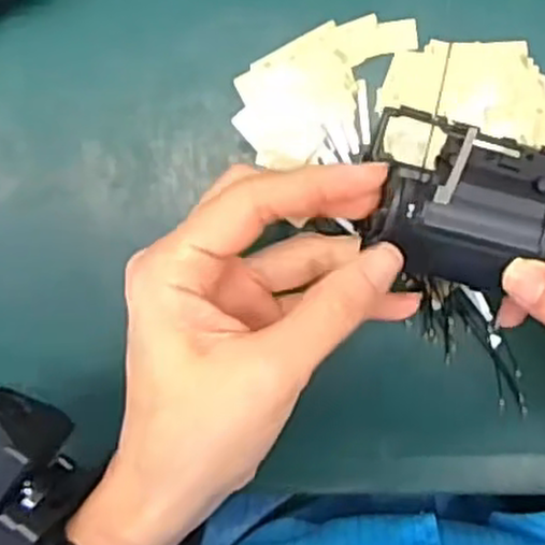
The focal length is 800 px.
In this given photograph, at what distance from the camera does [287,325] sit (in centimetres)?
25.1

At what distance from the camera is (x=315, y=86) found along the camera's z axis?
0.357 metres

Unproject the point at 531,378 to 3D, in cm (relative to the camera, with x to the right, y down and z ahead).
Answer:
(12.2, 5.0, 36.8)

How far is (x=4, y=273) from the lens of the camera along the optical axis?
389mm

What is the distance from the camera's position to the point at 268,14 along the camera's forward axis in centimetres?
36.9

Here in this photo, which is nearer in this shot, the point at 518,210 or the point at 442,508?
the point at 518,210

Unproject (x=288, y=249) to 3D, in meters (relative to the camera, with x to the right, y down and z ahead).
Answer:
(0.006, -0.008, 0.294)

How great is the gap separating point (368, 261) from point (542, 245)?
6.3 centimetres

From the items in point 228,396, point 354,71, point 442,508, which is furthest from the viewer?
point 442,508

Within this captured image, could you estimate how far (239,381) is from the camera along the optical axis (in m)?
0.253

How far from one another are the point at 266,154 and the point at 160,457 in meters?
0.158

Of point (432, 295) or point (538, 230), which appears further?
point (432, 295)

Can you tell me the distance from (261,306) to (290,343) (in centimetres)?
4.5

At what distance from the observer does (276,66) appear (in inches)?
14.12

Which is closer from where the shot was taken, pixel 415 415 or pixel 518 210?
pixel 518 210

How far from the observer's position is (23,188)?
380 mm

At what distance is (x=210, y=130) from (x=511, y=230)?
158mm

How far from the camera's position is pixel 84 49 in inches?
14.60

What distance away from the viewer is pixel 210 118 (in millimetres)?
371

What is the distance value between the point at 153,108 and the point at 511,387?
21.0 cm

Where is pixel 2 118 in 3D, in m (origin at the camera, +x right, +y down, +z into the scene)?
(-0.120, -0.069, 0.378)

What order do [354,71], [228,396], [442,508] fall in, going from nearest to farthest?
1. [228,396]
2. [354,71]
3. [442,508]

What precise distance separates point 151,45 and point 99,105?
36 millimetres
